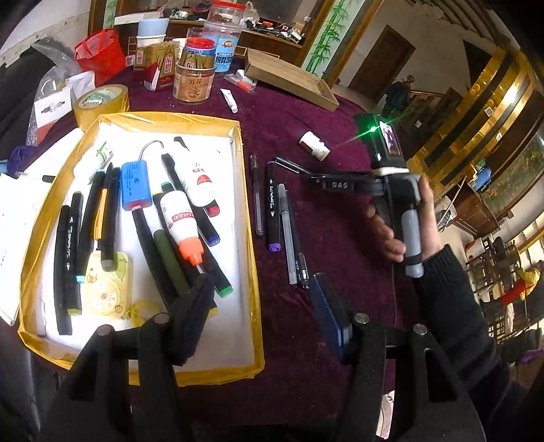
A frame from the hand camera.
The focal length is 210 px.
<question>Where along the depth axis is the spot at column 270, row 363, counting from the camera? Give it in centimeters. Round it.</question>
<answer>18 centimeters</answer>
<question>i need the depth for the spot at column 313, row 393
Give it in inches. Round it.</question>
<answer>7 inches</answer>
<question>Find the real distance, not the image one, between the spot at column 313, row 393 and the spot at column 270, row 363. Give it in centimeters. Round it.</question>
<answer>6 centimeters</answer>
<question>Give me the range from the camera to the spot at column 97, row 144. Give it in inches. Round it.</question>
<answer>8 inches</answer>
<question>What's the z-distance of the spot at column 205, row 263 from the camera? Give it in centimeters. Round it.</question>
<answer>18 centimeters</answer>
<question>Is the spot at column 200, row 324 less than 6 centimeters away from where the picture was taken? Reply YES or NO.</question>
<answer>NO</answer>
